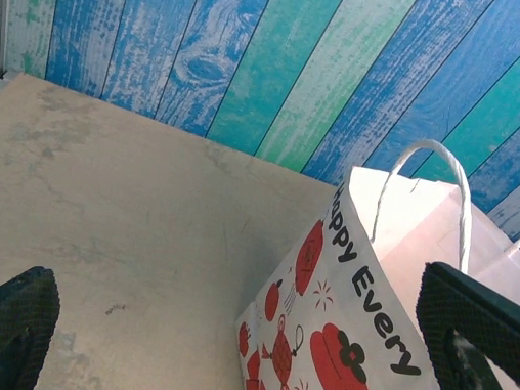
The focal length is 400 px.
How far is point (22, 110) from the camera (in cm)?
57.3
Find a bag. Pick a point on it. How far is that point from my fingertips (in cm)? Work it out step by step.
Where the fingertips would meet: at (237, 286), depth ≈ 9.5 cm
Bag: at (330, 327), depth ≈ 26.8 cm
Forward = object depth − fingertip depth = 26.8 − 9.5 = 17.3 cm
Right of the fingertips ≈ 6.3 cm
Down from the fingertips ≈ 8.7 cm
Total distance = √(forward² + right² + down²) = √(17.3² + 6.3² + 8.7²) = 20.4 cm
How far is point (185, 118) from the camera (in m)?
0.69
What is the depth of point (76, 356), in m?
0.37
